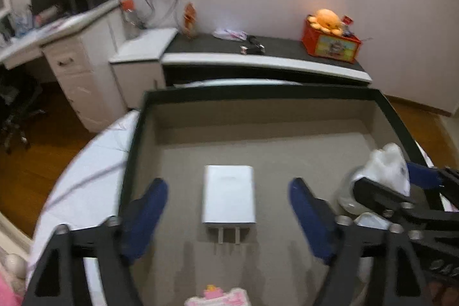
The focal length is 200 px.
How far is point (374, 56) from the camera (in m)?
1.130
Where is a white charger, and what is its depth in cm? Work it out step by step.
Position in the image: (229, 194)
Edges: (202, 204), (255, 204)
Size in the image = 255 − 202 = 53 px
Physical size ≈ 4.0 cm
Depth = focal length × physical size / size in the image = 200 × 4.0 / 53 = 15.1 cm
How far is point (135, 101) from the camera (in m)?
1.105
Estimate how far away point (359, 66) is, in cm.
97.2
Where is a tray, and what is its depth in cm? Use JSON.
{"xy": [154, 122], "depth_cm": 19.2}
